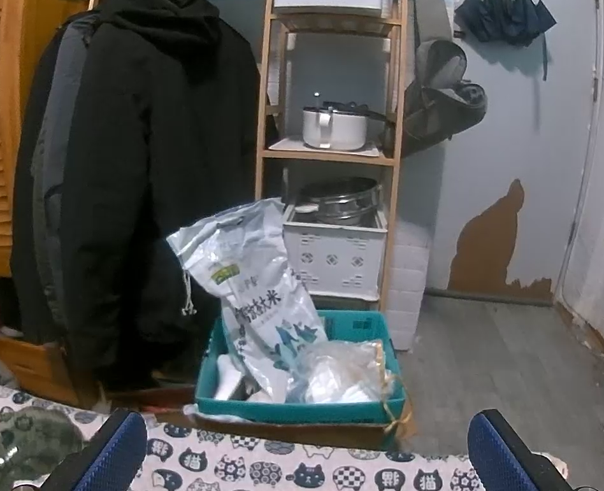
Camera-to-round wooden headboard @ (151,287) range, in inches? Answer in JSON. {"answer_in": null}
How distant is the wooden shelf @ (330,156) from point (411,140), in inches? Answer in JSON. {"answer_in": 7.9}
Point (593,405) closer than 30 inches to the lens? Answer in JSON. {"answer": false}
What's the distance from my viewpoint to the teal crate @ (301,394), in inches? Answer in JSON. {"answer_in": 24.7}
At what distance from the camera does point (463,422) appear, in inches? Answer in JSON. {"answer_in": 38.9}
